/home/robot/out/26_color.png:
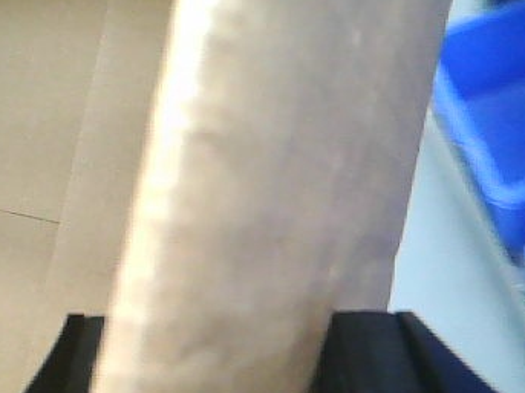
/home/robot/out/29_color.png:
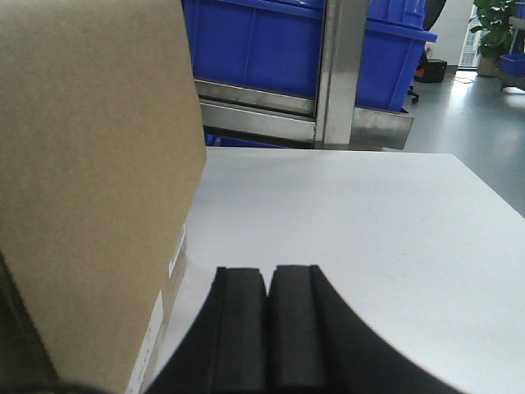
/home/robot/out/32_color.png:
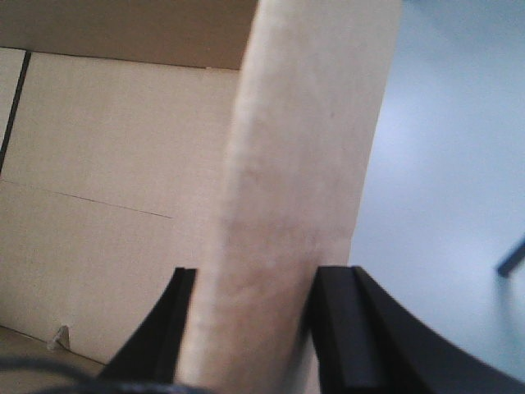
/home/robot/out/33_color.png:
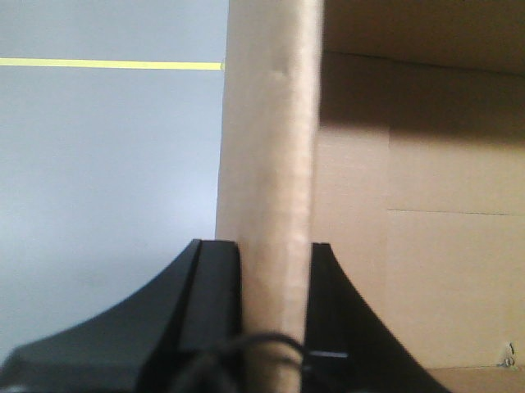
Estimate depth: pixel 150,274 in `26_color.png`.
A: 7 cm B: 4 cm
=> A
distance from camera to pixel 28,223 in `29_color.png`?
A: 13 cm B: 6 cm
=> A
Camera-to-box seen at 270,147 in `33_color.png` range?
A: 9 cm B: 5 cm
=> A
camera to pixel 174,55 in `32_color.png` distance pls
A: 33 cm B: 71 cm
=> A
